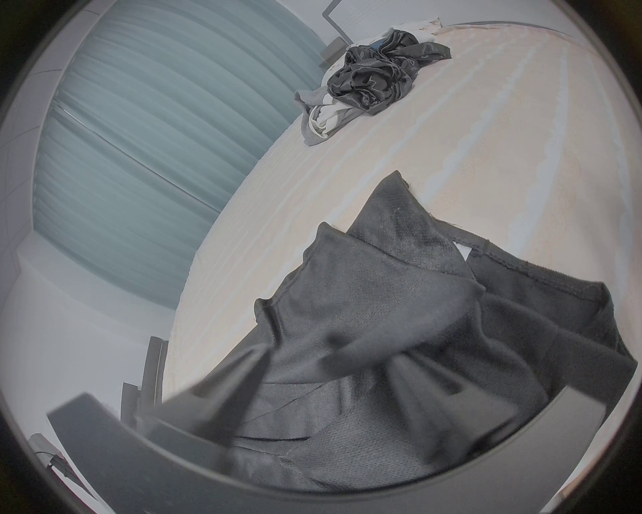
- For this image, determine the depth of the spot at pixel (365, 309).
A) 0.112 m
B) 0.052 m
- A
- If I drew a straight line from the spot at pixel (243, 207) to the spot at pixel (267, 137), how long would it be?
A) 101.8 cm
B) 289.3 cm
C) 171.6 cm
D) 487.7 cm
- A
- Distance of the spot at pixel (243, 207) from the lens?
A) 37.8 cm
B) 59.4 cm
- B
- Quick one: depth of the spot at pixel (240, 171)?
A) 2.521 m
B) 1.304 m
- B
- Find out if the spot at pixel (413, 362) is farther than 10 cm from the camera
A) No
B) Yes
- A
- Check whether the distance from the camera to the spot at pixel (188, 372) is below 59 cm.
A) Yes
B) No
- A
